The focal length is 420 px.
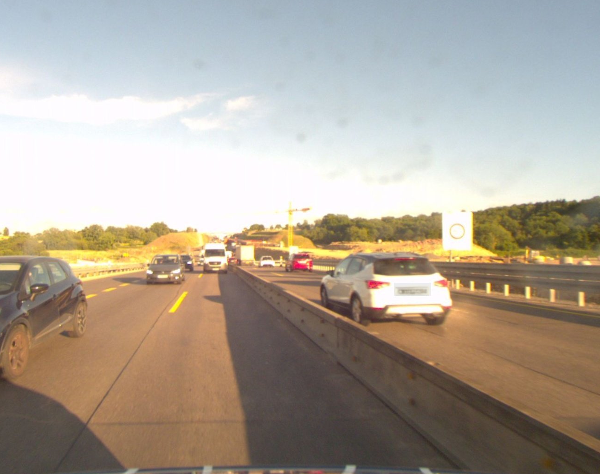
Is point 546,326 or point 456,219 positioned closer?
point 546,326

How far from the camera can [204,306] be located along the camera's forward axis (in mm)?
12996

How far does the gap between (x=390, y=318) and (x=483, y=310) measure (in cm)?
131

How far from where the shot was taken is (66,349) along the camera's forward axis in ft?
22.0

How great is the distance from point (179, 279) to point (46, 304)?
593 inches

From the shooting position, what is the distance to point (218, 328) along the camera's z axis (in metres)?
9.06

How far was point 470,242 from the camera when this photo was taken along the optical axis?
67.1 ft

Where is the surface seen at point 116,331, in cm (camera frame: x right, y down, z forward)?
(-402, 205, 849)

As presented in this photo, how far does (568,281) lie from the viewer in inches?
536

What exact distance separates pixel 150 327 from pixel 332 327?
4640mm

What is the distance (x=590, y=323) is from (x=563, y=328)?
1375mm

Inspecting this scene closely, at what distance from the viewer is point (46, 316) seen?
5.62 metres

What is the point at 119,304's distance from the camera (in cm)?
1314

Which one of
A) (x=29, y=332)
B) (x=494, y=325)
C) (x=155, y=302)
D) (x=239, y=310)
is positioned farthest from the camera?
(x=155, y=302)

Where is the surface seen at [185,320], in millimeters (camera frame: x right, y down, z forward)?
(-2933, 2093, 10245)

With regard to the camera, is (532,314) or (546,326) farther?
(532,314)

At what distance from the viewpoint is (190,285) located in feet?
69.9

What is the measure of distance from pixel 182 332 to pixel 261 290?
6488mm

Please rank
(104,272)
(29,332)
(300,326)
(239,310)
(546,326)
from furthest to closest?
(104,272), (239,310), (546,326), (300,326), (29,332)

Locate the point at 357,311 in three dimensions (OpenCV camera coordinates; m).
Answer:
(1.03, 1.50, 8.90)

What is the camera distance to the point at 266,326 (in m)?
9.95

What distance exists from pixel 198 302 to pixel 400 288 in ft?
26.5

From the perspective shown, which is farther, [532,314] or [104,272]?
[104,272]
